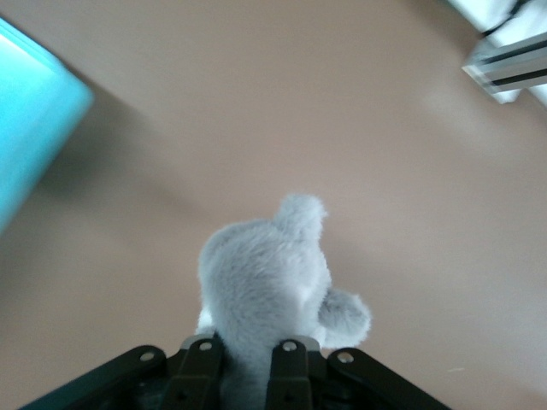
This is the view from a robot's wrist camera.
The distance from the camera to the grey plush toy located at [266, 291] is 5 in.
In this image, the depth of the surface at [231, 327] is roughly 5 in.
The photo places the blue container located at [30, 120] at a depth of 13 in.
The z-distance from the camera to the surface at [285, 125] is 15 in.
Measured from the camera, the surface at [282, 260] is 6 in away.
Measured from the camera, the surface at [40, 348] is 14 in away.
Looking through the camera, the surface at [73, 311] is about 14 in away.
